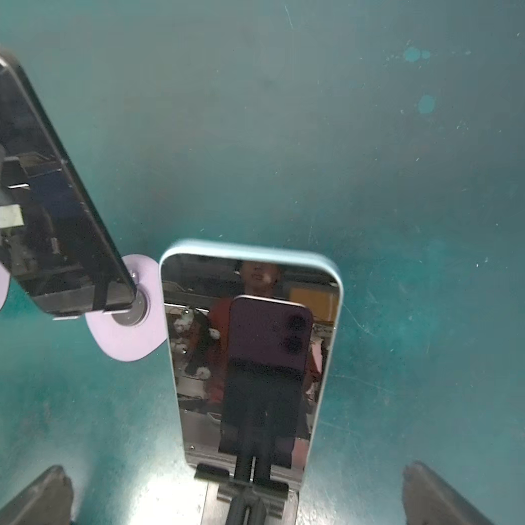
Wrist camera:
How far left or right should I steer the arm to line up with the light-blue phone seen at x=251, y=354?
right 0.5 inches
